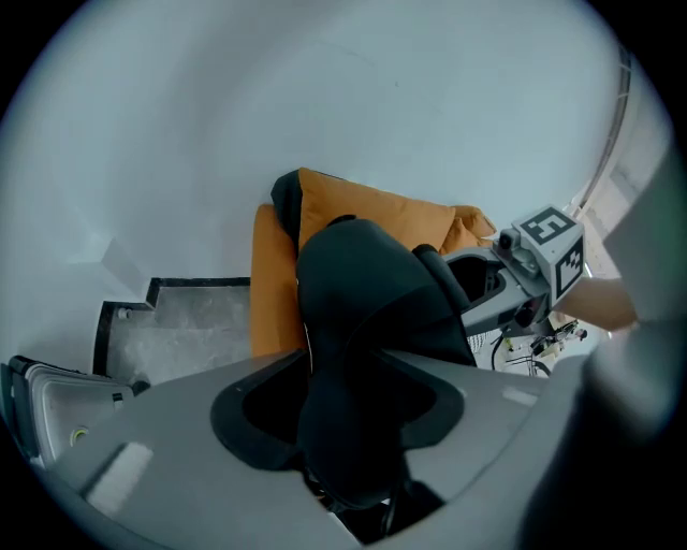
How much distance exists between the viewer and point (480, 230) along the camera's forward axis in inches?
23.91

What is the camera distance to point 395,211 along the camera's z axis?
371 mm

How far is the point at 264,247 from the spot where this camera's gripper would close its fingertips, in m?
0.287

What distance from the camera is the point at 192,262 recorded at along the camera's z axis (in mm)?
504

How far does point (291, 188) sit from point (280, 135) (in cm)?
13.0

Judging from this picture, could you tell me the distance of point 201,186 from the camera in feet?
1.008

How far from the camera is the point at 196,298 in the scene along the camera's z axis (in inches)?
26.09

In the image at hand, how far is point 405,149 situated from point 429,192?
228 mm

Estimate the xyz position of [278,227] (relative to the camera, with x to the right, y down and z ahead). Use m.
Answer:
(-0.148, -0.107, 0.356)

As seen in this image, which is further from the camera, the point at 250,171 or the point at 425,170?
the point at 425,170

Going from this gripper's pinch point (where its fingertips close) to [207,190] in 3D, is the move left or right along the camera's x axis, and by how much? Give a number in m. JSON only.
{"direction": "left", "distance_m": 0.360}

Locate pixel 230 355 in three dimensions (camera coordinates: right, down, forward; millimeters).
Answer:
(-534, 393, 635)

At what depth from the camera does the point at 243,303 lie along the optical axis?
2.457ft

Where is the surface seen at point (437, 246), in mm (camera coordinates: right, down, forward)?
(342, -95, 529)

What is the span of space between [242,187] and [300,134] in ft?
0.655

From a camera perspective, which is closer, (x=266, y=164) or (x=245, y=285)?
(x=266, y=164)

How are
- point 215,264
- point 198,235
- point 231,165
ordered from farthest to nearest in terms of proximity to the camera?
point 215,264 → point 198,235 → point 231,165

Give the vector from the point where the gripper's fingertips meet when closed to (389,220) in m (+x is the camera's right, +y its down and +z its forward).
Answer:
(0.104, -0.178, 0.256)

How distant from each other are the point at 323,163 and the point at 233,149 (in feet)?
0.727

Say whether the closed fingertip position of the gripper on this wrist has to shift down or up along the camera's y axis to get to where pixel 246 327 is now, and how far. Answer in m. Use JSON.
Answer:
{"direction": "down", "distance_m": 0.217}

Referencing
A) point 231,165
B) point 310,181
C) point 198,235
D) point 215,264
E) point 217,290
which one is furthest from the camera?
point 217,290

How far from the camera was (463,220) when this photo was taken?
1.920 ft

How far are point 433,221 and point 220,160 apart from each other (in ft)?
1.955

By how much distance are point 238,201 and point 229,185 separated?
56mm

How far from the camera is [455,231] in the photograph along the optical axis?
1.701ft

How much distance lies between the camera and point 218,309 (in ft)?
2.260

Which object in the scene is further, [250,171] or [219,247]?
[219,247]
